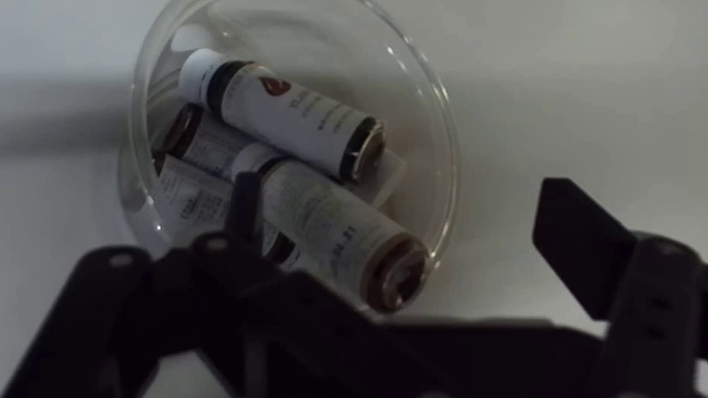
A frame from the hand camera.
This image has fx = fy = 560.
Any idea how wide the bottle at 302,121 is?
2.2 cm.
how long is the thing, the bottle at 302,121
7.9 cm.
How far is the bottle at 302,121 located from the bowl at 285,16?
10.5 cm.
